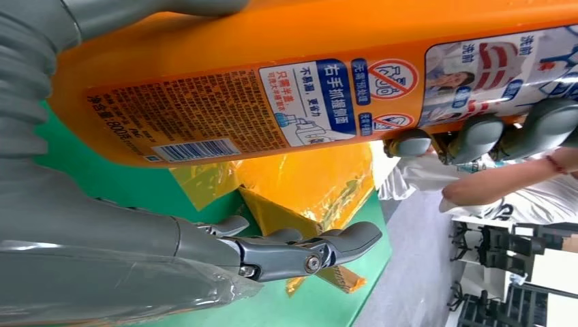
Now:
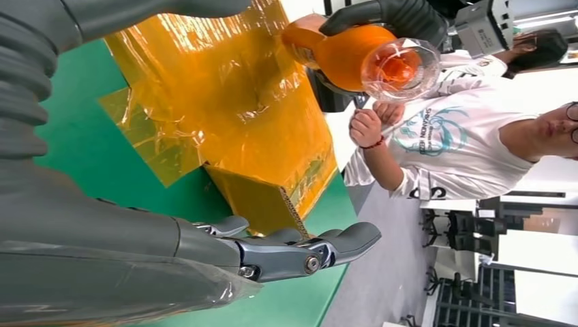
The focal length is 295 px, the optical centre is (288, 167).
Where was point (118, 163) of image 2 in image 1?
[153, 188]
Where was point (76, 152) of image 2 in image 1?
[113, 178]
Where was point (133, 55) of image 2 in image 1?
hidden
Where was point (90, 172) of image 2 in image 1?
[125, 198]
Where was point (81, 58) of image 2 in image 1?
hidden
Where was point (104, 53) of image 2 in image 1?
hidden
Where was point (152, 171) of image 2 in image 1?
[186, 195]
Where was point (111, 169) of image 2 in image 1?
[146, 195]
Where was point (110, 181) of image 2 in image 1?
[144, 207]
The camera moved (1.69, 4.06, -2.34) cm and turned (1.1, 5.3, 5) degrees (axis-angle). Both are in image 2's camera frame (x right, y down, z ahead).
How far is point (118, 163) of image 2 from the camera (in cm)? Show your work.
In image 1: (153, 188)
Lens distortion: small
Without the rotation = (153, 188) rotated by (-1.1, -5.3, -5) degrees = (121, 208)
Disparity in y = 208 − 163 = 45 px
Pixels from centre = 208 − 167 = 41 px
Depth = (focal length × move down − pixels from centre × move ahead) / disparity = (295 × 4.06 − 41 × (-2.34)) / 45 = (1197.7 − (-95.94)) / 45 = 1293.64 / 45 = 28.7 cm
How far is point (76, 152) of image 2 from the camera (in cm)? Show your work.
In image 1: (113, 178)
Lens distortion: small
Without the rotation = (113, 178) rotated by (-1.1, -5.3, -5) degrees = (76, 202)
Disparity in y = 202 − 152 = 50 px
Pixels from centre = 202 − 167 = 35 px
Depth = (focal length × move down − pixels from centre × move ahead) / disparity = (295 × 4.06 − 35 × (-2.34)) / 50 = (1197.7 − (-81.9)) / 50 = 1279.6 / 50 = 25.6 cm
